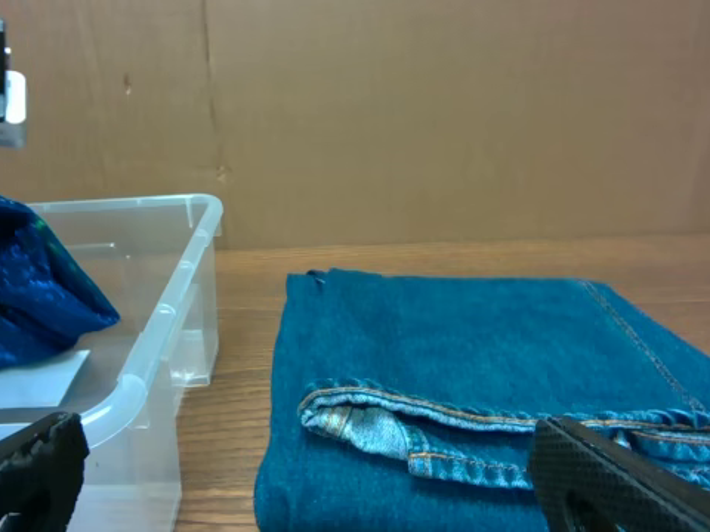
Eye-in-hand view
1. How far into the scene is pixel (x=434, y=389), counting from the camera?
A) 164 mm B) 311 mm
B
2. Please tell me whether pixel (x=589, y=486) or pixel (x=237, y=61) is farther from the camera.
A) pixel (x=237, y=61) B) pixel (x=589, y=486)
A
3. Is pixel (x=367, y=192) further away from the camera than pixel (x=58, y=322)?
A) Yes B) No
A
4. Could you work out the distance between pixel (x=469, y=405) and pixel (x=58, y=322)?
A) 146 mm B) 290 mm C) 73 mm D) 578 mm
B
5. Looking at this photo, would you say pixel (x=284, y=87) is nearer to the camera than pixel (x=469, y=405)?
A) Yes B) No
B
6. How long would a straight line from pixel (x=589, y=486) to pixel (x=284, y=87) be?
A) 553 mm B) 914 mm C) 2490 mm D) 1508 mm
A
